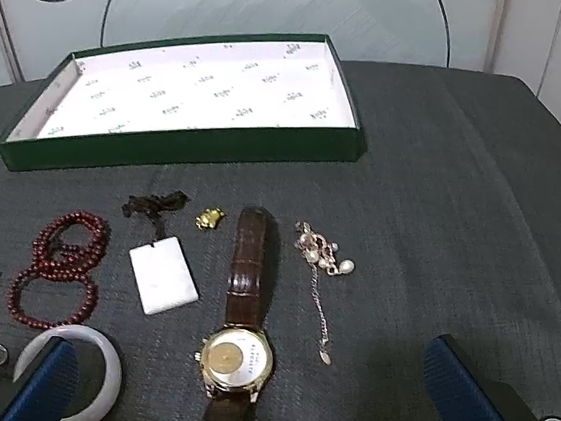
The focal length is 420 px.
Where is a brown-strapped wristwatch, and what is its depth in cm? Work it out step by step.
Location: (235, 360)
Edges: (196, 354), (272, 359)
Apparent size = √((272 - 196)² + (359 - 354)²) = 76 px
True size ≈ 4.2 cm
Depth = focal length · true size / apparent size = 420 · 4.2 / 76 = 23.2 cm
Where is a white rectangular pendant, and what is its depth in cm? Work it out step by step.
Location: (163, 277)
Edges: (136, 283), (187, 267)
Apparent size = √((187 - 136)² + (283 - 267)²) = 53 px
True size ≈ 3.5 cm
Depth = focal length · true size / apparent size = 420 · 3.5 / 53 = 27.7 cm
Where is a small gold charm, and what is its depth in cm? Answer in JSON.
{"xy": [211, 216], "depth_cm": 30.2}
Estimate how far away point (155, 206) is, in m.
0.31
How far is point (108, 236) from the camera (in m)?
0.30
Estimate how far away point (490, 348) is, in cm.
22.2
